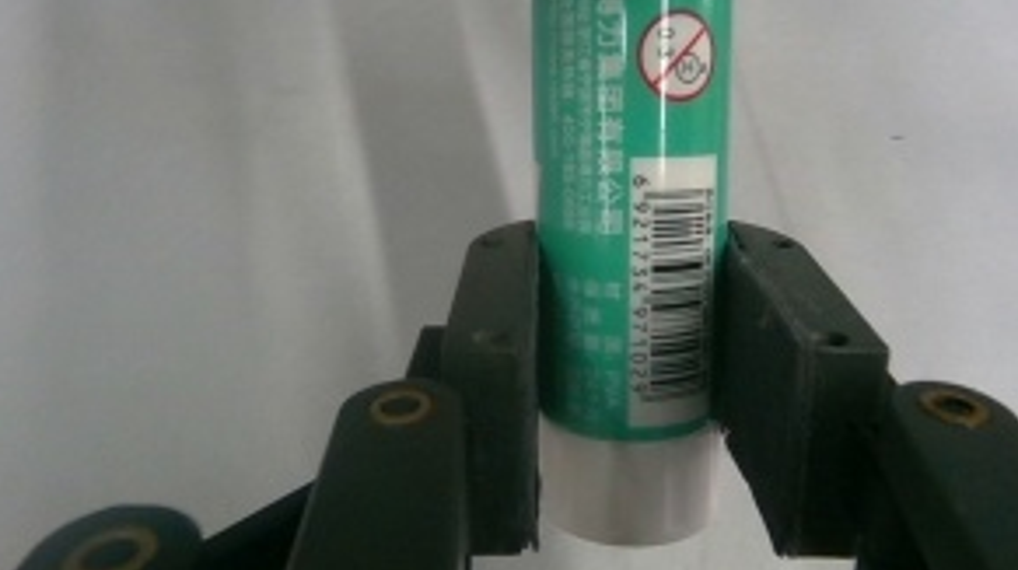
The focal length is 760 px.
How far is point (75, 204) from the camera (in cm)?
13.9
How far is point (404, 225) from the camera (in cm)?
15.1
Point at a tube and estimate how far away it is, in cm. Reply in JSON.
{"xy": [631, 26], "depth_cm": 7.6}
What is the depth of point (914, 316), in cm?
16.7
